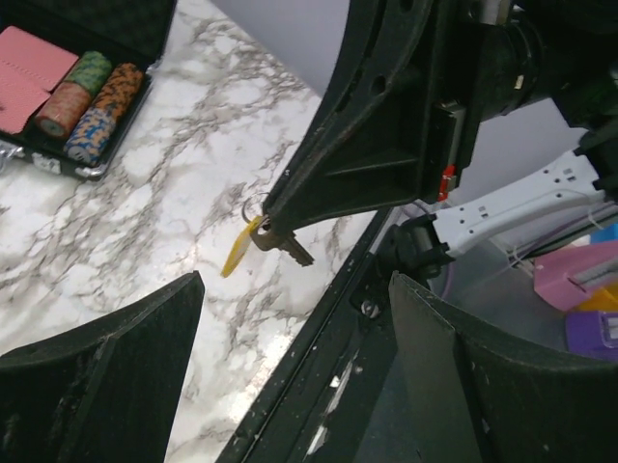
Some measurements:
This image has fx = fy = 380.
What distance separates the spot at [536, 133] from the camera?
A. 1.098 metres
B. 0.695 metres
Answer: B
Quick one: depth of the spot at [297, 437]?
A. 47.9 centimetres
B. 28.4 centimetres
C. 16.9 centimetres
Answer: A
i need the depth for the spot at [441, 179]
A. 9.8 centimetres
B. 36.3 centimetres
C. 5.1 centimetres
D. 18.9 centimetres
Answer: D
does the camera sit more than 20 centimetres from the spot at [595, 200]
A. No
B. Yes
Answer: B
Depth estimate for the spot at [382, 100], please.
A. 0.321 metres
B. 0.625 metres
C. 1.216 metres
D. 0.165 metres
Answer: D
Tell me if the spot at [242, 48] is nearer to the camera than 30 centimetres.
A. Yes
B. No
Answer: B
